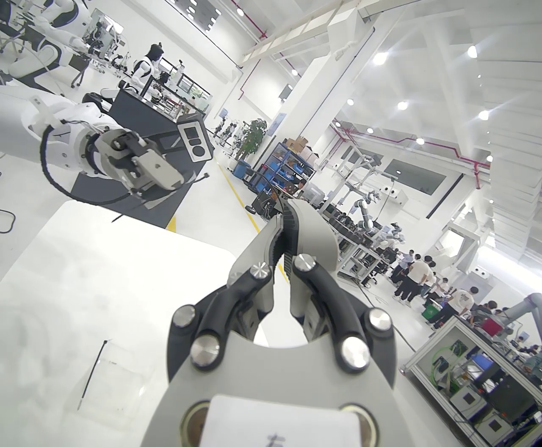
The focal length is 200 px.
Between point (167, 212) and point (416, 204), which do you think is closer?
point (167, 212)

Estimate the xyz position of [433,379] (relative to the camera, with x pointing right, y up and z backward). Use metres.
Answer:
(1.799, -1.920, -2.232)

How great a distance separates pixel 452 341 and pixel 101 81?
24.061 ft

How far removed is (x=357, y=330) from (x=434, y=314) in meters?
6.436

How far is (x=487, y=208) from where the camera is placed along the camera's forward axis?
5.693 metres

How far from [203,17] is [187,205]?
697.6 centimetres

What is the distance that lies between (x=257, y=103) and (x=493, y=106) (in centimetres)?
619.9

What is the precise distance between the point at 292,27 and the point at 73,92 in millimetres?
5332

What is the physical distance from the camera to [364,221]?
438.2 cm

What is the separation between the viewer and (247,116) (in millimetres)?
7146

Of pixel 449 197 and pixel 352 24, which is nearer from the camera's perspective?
pixel 352 24

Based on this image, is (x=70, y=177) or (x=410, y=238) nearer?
(x=70, y=177)

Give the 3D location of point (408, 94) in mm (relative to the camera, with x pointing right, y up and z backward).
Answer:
(3169, 2960, -4867)

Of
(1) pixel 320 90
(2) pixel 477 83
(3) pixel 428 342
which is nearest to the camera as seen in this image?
(3) pixel 428 342

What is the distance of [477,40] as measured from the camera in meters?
2.616

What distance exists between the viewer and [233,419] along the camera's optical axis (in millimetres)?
43

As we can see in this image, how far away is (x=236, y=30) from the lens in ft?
21.669

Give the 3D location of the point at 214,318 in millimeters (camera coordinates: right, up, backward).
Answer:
(-21, -35, -66)

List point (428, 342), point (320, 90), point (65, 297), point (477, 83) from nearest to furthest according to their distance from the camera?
point (65, 297) → point (428, 342) → point (477, 83) → point (320, 90)

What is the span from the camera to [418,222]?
6013 mm

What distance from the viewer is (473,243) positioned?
4.860m

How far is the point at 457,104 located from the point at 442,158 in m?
2.169

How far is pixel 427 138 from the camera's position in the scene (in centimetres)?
565.3
